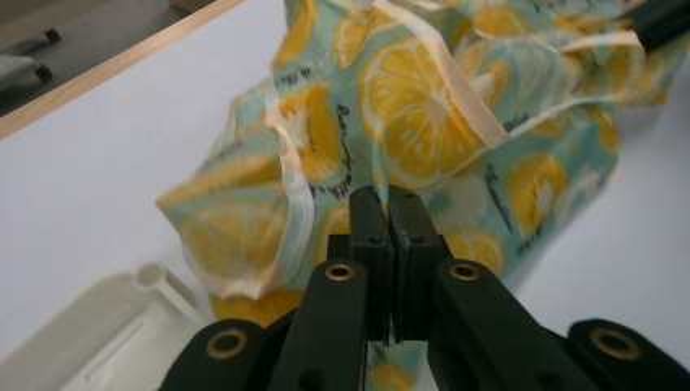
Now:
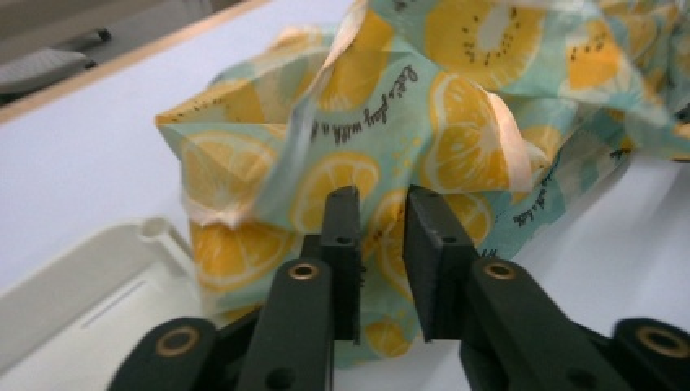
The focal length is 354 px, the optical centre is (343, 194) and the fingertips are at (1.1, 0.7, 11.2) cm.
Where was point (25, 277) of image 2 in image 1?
[21, 340]
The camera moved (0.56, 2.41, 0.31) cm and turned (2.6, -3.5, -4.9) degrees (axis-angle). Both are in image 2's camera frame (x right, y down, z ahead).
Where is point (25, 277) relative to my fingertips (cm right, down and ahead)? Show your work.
Match in image 1: (21, 340)
Lens distortion: small
With the camera's turn undone = (21, 340) rotated by (-2.6, 3.5, 4.9) degrees = (42, 324)
Disparity in y = 324 - 277 = 47 px
Pixels from centre = 324 - 194 = 130 px
Depth = (focal length × move down - pixels from centre × move ahead) / disparity = (354 × 2.41 - 130 × 0.31) / 47 = (853.14 - 40.3) / 47 = 812.84 / 47 = 17.3 cm
Right of the camera ≈ -15.7 cm
Down from the camera ≈ 4.1 cm
From the fingertips = (right, down, depth) - fingertips = (-15.7, 4.1, 17.3) - (1.1, 0.7, 11.2) = (-16.8, 3.4, 6.1) cm
Between the fingers? no
